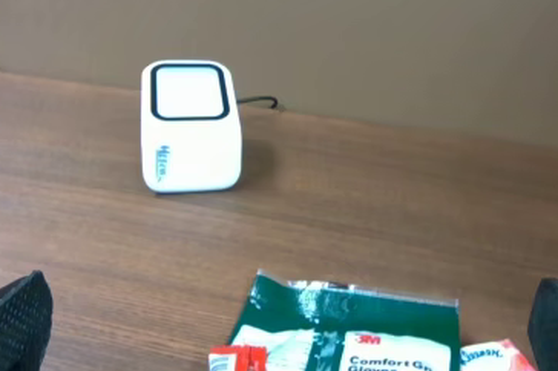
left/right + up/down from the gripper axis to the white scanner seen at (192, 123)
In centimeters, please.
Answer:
Left: 9.1 cm, then down: 11.7 cm.
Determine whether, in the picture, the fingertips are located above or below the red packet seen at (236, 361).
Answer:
Above.
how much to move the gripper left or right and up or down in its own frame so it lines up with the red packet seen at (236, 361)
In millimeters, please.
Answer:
Left: 31 mm, then down: 166 mm.
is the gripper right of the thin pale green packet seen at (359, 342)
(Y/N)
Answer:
N.
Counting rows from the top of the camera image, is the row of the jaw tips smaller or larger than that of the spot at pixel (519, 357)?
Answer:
Smaller.
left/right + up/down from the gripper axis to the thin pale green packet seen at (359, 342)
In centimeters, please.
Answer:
Right: 3.9 cm, then down: 16.6 cm.
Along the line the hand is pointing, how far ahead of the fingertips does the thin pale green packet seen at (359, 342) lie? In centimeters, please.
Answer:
About 13.6 cm.
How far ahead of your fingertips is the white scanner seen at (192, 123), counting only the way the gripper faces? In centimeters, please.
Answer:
About 33.2 cm.
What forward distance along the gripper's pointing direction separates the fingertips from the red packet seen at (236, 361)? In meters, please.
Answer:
About 0.123 m.
